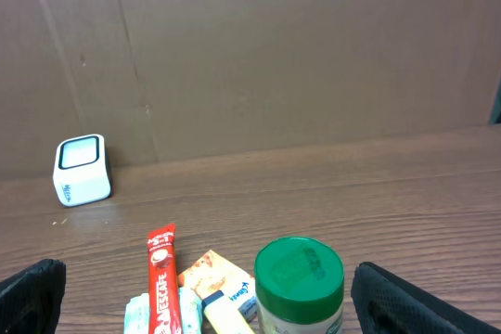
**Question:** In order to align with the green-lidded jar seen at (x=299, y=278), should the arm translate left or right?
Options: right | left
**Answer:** right

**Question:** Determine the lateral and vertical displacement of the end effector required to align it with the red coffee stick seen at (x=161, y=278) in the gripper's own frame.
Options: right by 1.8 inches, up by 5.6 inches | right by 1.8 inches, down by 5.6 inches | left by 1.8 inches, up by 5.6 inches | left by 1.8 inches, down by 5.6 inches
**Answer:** left by 1.8 inches, down by 5.6 inches

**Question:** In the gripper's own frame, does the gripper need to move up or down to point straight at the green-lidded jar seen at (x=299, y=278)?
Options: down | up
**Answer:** down

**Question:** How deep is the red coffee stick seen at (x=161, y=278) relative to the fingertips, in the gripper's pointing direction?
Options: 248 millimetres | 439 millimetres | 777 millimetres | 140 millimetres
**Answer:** 140 millimetres

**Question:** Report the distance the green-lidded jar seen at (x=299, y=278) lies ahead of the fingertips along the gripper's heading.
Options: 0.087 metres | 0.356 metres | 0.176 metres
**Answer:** 0.087 metres

